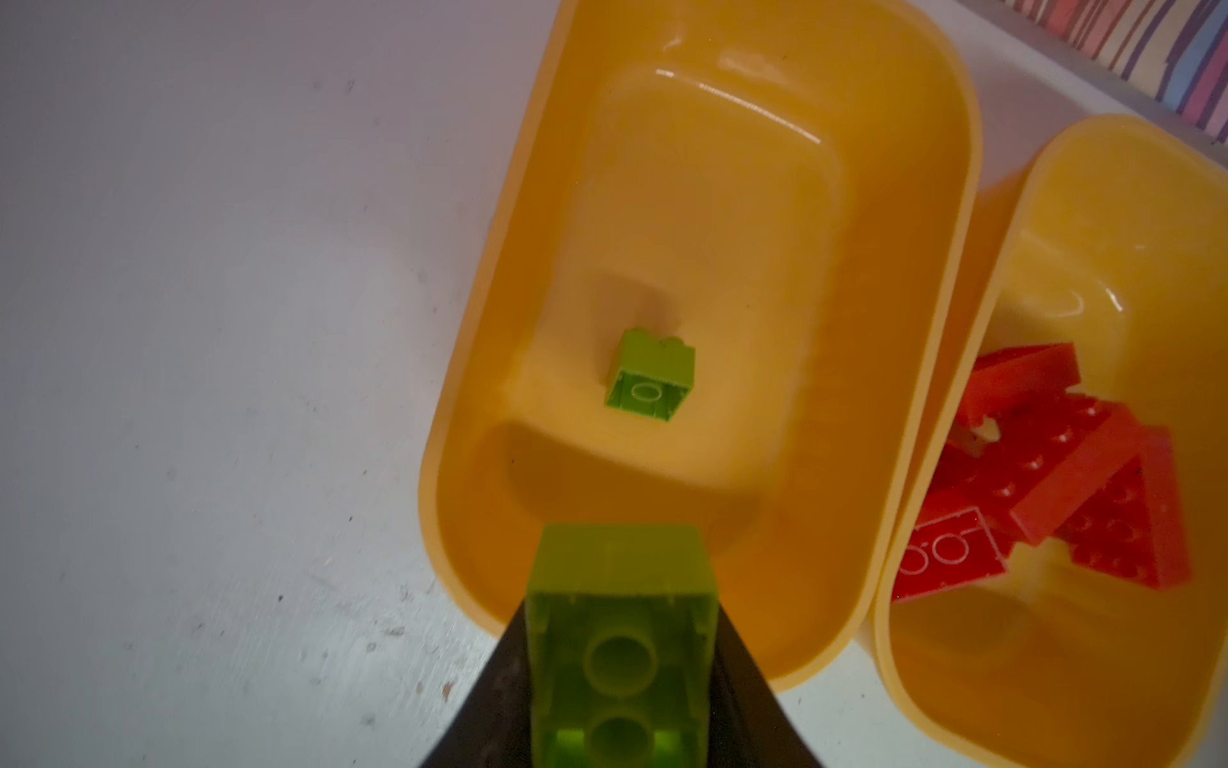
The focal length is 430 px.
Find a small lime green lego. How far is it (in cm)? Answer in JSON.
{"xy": [654, 366], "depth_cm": 17.3}
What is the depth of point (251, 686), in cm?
18.7
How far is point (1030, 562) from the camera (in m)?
0.235
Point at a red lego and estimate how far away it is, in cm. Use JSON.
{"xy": [1123, 532], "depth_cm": 18.9}
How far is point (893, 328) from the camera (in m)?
0.175
